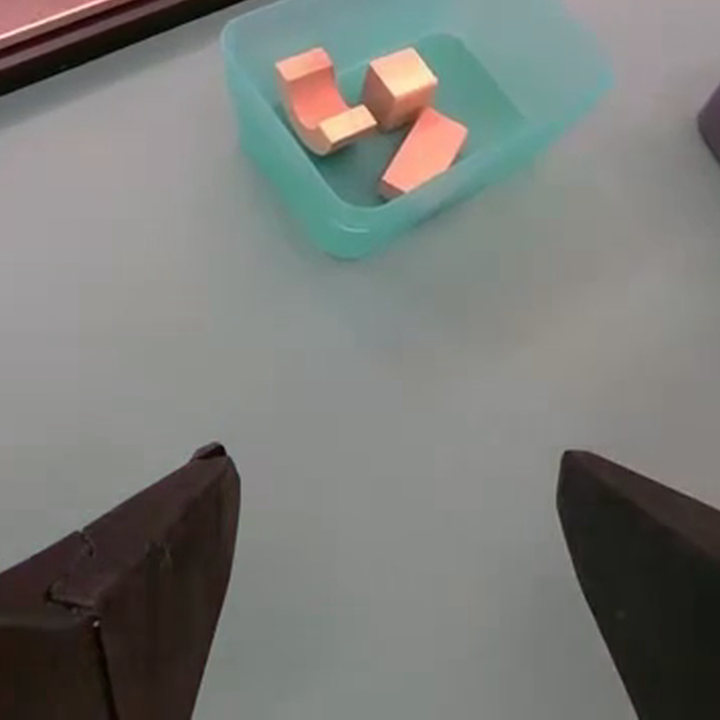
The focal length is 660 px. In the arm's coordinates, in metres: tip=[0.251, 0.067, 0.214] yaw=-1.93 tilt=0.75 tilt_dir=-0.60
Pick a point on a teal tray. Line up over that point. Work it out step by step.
Teal tray: pixel (506, 49)
Spot straight below the gripper: (270, 568)
Gap right in the image ≈ 0.131 m
Gap up in the image ≈ 0.306 m
Image right, in the arm's axes = (cos(yaw), sin(yaw)) = (cos(-1.93), sin(-1.93)) = (-0.352, -0.936)
Image up, in the arm's axes = (-sin(yaw), cos(yaw)) = (0.936, -0.352)
Move = gap right * image right + gap up * image up = 0.131 * (-0.352, -0.936) + 0.306 * (0.936, -0.352) = (0.240, -0.230) m
Goal = tip + move = (0.251, 0.067) + (0.240, -0.230) = (0.491, -0.163) m
Distance to move = sqrt(0.240^2 + (-0.230)^2) = 0.332 m
Lined up to begin with (within 0.02 m)? 0.332 >= 0.02, so no
